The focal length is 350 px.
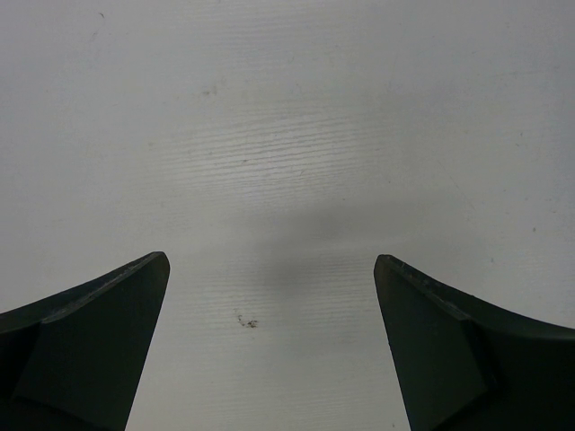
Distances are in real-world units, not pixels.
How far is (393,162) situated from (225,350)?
0.655ft

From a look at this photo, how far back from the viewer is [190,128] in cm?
27.0

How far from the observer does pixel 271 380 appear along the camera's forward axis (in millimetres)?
285

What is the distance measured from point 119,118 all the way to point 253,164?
11.1 cm

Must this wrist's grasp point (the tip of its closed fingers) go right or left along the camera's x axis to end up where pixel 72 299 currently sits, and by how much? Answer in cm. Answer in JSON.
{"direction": "left", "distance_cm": 5.0}

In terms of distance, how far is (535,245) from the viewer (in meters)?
0.268

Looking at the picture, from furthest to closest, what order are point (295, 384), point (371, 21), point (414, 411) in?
point (295, 384) > point (371, 21) > point (414, 411)

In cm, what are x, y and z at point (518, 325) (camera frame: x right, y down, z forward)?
(5.0, 2.2, 7.4)

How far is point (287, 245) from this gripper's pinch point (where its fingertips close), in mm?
126

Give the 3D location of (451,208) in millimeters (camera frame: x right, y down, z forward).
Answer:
(129, -10, 269)

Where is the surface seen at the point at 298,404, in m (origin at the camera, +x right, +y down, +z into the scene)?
(0.012, 0.150, 0.286)

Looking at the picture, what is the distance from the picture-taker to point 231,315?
0.924ft

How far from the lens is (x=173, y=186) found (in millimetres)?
274

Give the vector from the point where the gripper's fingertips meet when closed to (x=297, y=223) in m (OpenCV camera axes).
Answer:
(0.017, -0.016, 0.124)

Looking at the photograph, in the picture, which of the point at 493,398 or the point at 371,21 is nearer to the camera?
the point at 493,398

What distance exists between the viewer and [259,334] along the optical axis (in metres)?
0.282

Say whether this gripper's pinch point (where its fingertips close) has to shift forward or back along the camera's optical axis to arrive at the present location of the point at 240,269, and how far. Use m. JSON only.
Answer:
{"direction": "forward", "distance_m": 0.129}

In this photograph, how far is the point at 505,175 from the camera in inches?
10.44

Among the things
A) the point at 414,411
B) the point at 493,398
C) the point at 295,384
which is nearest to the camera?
the point at 493,398

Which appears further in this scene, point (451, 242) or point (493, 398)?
point (451, 242)

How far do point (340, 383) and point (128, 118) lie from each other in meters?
0.270

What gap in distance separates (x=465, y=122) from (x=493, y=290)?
0.132 metres

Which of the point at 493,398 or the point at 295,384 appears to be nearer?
the point at 493,398

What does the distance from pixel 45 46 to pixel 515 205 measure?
1.259 feet

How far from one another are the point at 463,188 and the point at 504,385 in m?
0.231

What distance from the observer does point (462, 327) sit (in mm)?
79

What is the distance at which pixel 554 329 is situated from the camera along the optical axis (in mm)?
73
